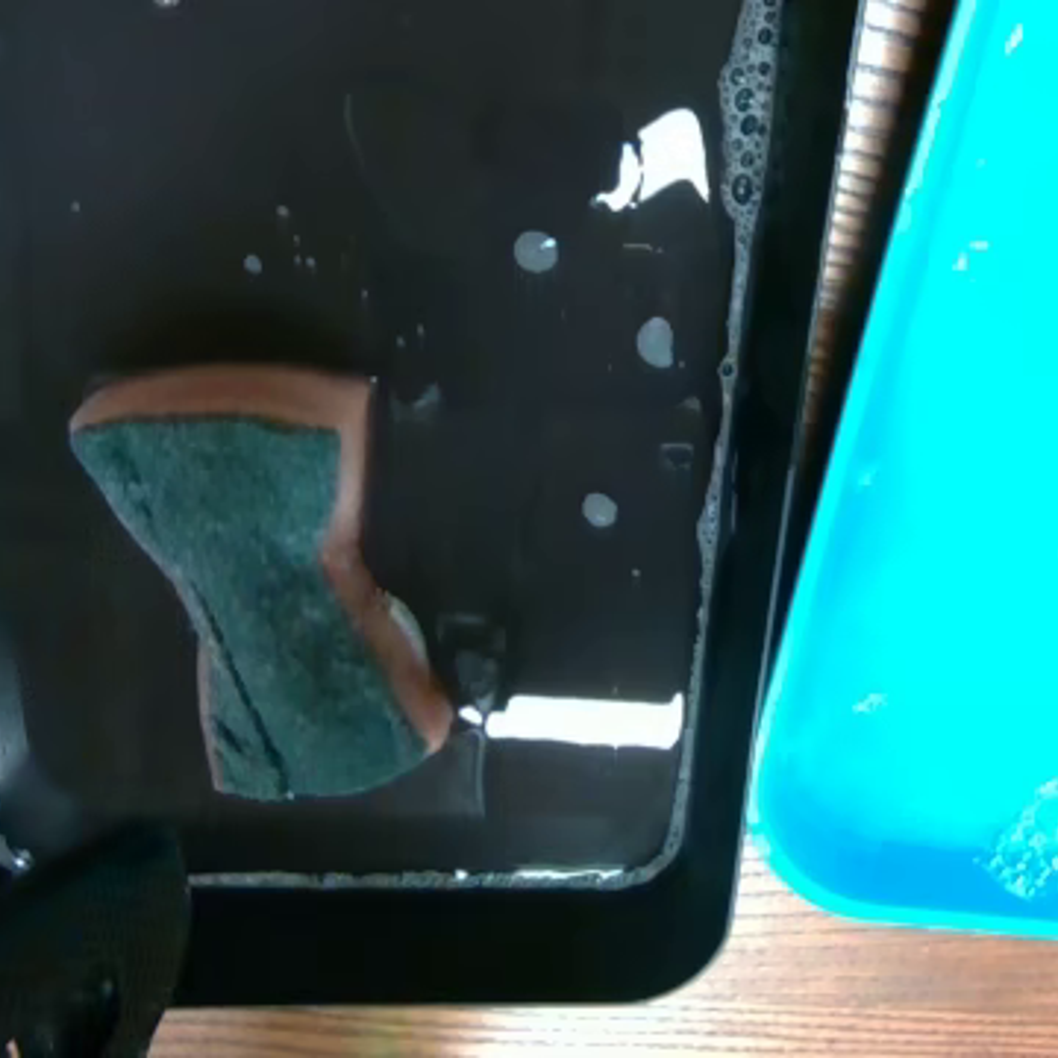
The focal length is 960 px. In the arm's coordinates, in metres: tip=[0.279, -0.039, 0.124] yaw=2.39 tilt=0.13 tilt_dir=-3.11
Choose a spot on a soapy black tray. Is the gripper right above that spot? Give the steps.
Soapy black tray: pixel (592, 354)
Spot straight below the gripper: (593, 477)
Offset right in the image ≈ 0.000 m
Offset up in the image ≈ 0.028 m
Image right, in the arm's axes = (cos(yaw), sin(yaw)) = (cos(2.39), sin(2.39)) = (-0.731, 0.683)
Image up, in the arm's axes = (-sin(yaw), cos(yaw)) = (-0.683, -0.731)
Move = offset right × image right + offset up × image up = 0.000 × (-0.731, 0.683) + 0.028 × (-0.683, -0.731) = (-0.019, -0.020) m
Target = tip + move = (0.279, -0.039) + (-0.019, -0.020) = (0.260, -0.059) m
Length of the move = √((-0.019)² + (-0.020)²) = 0.028 m
Lined up (within 0.02 m)? 0.028 ≥ 0.02, so no
